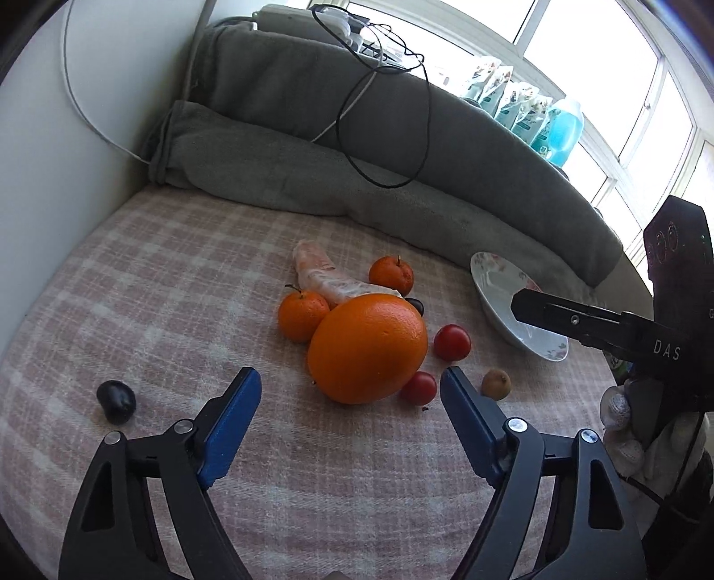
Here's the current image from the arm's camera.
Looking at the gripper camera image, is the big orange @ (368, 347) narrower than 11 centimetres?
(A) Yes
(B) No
A
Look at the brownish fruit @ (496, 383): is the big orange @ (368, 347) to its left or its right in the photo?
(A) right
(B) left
B
